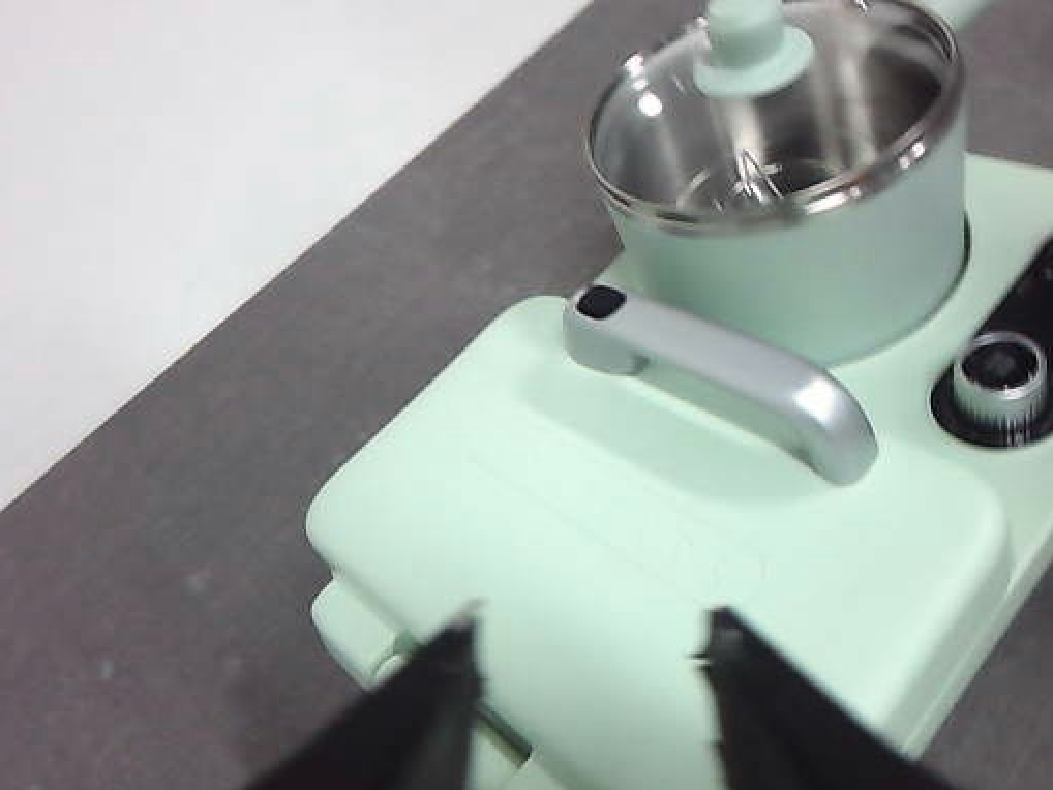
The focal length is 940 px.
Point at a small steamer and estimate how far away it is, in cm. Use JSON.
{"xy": [795, 228], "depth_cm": 35.6}
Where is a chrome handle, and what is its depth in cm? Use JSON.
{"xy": [731, 373], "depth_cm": 33.6}
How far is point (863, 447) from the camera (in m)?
0.325
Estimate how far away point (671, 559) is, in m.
0.336
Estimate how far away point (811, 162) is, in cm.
43.4
